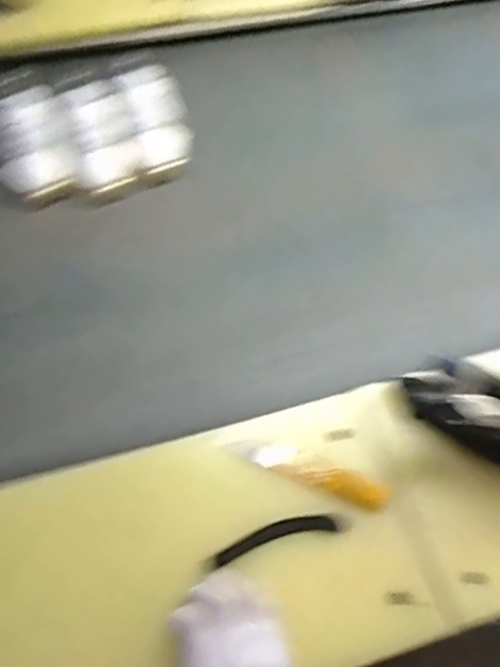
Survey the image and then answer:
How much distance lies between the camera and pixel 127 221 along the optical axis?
0.935m

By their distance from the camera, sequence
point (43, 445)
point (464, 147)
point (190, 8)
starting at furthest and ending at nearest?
point (190, 8) → point (464, 147) → point (43, 445)

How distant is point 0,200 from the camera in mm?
932

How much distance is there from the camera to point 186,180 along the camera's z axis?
3.157 feet

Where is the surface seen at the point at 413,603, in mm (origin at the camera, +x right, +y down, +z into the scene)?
(152, 252, 550)

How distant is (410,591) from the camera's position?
0.556 metres

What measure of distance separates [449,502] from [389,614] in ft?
0.418

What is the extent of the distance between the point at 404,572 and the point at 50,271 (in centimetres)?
61.3

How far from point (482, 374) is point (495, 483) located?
0.382 feet

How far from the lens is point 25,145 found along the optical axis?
943mm

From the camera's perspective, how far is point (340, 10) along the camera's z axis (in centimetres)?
116.8

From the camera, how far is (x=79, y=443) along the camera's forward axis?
72.0 cm

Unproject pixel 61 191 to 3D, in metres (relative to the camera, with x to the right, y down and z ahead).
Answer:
(-0.264, -0.197, 0.946)

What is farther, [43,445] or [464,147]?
[464,147]

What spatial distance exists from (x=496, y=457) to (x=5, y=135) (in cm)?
78.1

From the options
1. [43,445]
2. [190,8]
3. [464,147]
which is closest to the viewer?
[43,445]

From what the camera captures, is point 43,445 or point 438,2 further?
point 438,2

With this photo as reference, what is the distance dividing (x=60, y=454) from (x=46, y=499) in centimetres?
8.6

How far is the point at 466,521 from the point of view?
590mm

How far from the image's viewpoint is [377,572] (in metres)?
0.568

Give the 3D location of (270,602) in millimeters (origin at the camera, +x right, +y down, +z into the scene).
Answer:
(19, 242, 543)

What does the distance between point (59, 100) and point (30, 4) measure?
285mm
